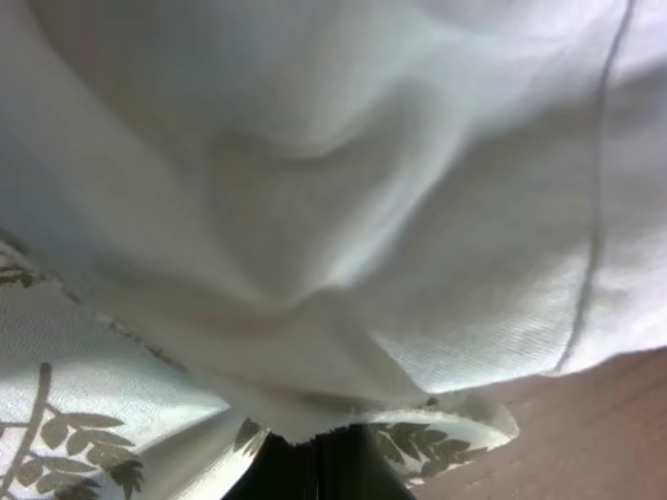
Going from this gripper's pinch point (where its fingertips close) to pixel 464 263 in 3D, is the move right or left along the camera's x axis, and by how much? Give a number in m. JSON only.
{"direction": "right", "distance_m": 0.024}

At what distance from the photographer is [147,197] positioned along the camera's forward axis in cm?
5.9

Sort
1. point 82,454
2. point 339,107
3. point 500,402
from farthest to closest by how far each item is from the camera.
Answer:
point 500,402 > point 82,454 > point 339,107

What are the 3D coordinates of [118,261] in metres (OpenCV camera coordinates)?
(-0.030, 0.002, 0.063)

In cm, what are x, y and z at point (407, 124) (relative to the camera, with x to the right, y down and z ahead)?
(1.0, -1.8, 6.4)

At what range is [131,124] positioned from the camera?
56 millimetres

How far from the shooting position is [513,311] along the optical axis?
0.067 metres

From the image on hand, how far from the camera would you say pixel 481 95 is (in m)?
0.063

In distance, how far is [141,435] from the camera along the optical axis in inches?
3.30

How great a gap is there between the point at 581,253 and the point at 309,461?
0.048m

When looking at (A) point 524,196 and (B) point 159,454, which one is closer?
(A) point 524,196

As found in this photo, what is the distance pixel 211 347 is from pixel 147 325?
0.010m

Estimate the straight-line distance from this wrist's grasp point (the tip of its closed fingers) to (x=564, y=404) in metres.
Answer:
0.072

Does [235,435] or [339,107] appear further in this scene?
[235,435]

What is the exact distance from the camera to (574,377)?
118 millimetres

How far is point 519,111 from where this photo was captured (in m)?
0.065

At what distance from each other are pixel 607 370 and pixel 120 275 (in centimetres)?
12.1

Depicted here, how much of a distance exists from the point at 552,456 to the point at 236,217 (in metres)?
0.124

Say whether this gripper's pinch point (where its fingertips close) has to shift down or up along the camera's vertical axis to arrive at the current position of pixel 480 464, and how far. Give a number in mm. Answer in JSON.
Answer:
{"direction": "down", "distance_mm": 26}

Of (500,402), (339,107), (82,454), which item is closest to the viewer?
(339,107)

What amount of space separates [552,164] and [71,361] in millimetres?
80

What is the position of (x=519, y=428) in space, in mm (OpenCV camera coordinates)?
(50, 48, 122)

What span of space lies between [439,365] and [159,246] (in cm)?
4.6

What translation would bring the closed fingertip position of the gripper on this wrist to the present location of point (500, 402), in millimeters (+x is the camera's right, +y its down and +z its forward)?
(45, 4, 19)

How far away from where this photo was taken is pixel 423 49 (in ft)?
0.193

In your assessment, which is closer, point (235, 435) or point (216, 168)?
point (216, 168)

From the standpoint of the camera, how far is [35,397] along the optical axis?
0.240ft
